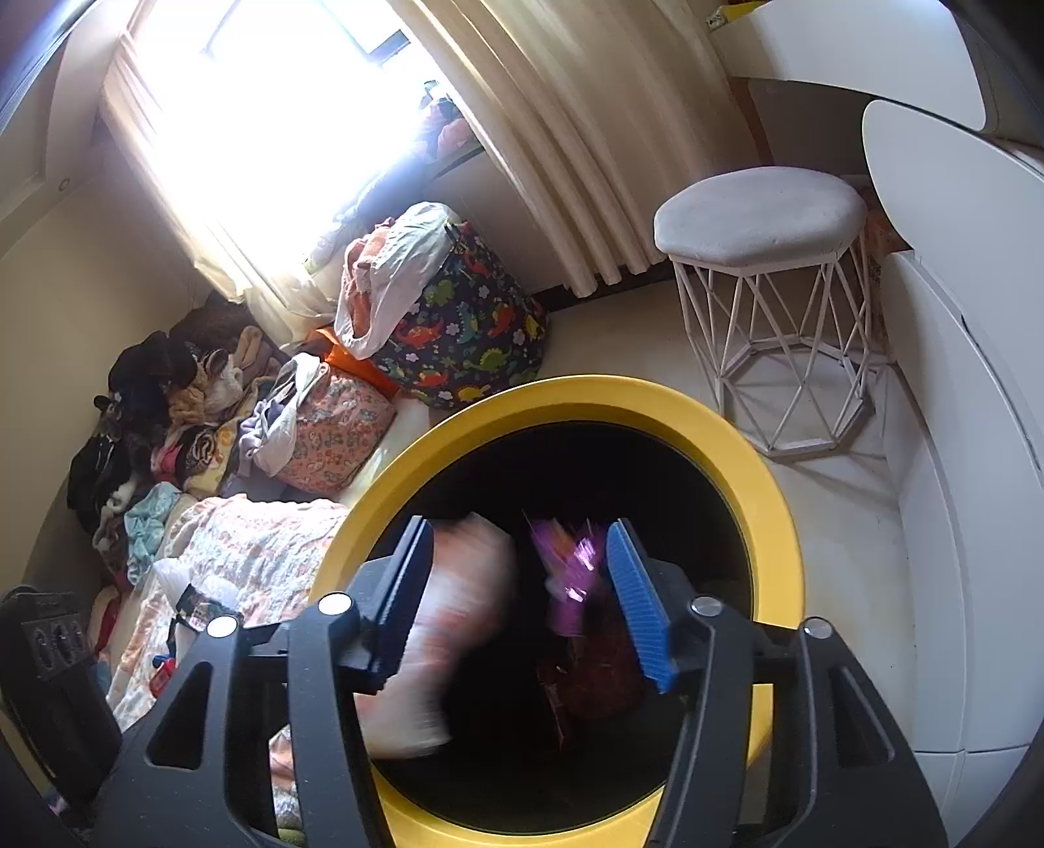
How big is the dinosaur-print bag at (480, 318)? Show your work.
True span ≈ 49.4 cm
Endpoints: (431, 405), (507, 272)
Span in the image = √((507 − 431)² + (405 − 272)²) = 153 px
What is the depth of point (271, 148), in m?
1.31
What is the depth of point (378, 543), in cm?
25.6
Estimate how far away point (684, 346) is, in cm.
98.0
